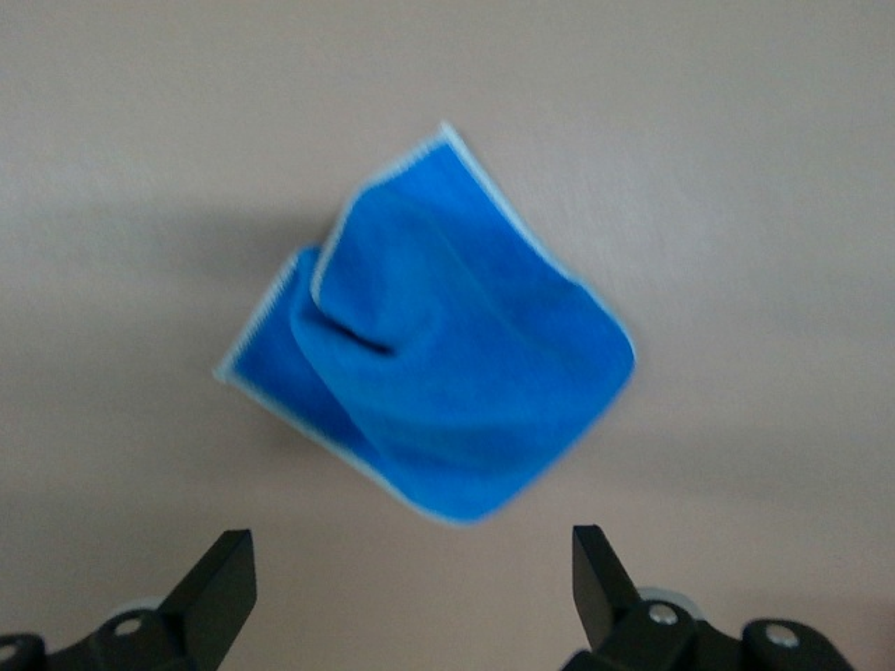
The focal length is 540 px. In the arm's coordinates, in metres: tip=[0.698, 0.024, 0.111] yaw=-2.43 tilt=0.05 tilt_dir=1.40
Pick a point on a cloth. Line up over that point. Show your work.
Cloth: at (434, 371)
Going straight down, the gripper lands at: (433, 436)
Offset right in the picture ≈ 0.002 m
Offset up in the picture ≈ 0.033 m
Picture right, in the arm's axes = (cos(yaw), sin(yaw)) = (cos(-2.43), sin(-2.43)) = (-0.757, -0.653)
Picture up, in the arm's axes = (-sin(yaw), cos(yaw)) = (0.653, -0.757)
Move = offset right × picture right + offset up × picture up = 0.002 × (-0.757, -0.653) + 0.033 × (0.653, -0.757) = (0.020, -0.026) m
Goal = tip + move = (0.698, 0.024) + (0.020, -0.026) = (0.718, -0.002) m
Length of the move = √(0.020² + (-0.026)²) = 0.033 m
Lined up already (within 0.02 m)? 0.033 ≥ 0.02, so no
